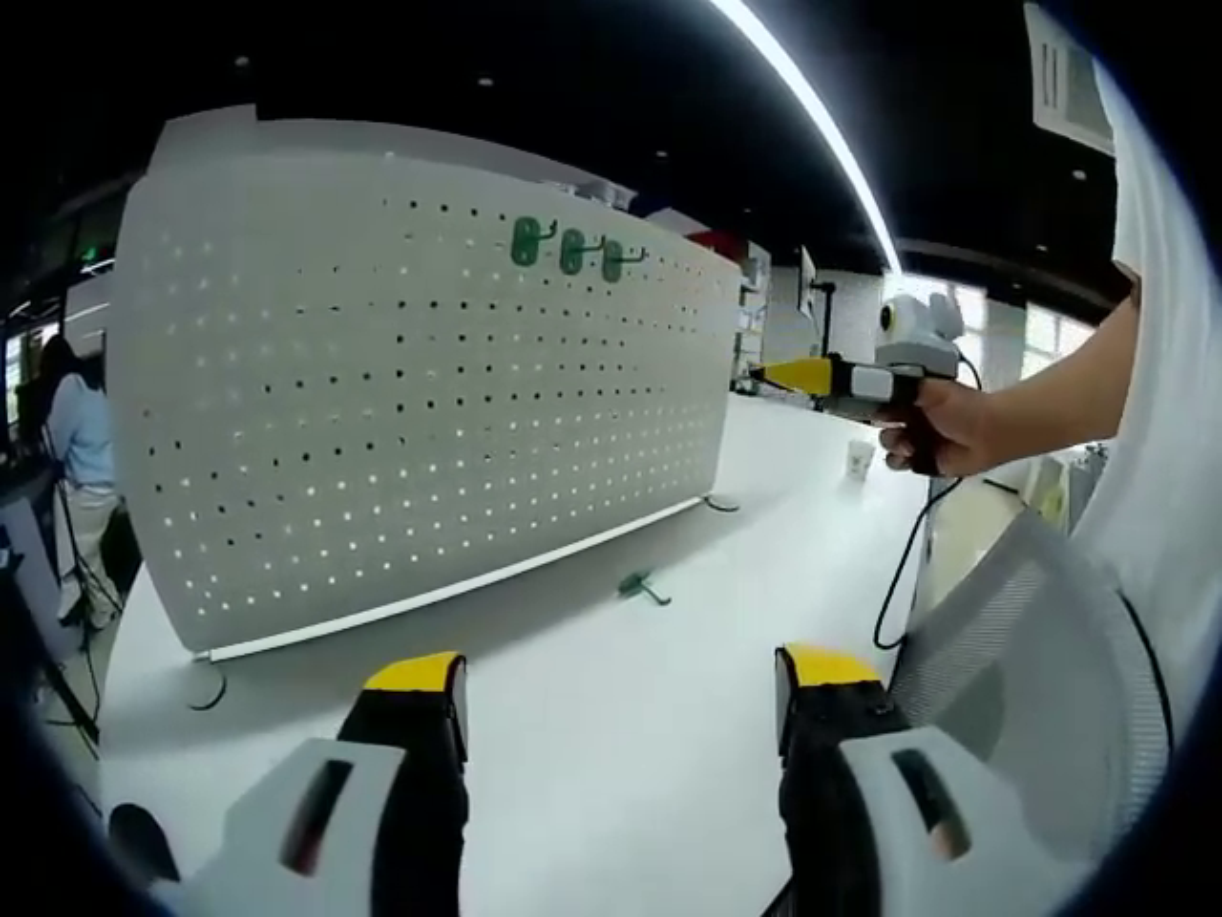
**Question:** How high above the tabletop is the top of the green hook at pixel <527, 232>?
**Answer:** 33.2 cm

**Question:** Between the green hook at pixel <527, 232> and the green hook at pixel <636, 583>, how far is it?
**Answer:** 34.4 cm

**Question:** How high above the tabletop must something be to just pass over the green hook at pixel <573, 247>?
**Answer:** 33.2 cm

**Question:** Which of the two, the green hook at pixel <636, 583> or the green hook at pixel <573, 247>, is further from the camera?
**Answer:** the green hook at pixel <636, 583>

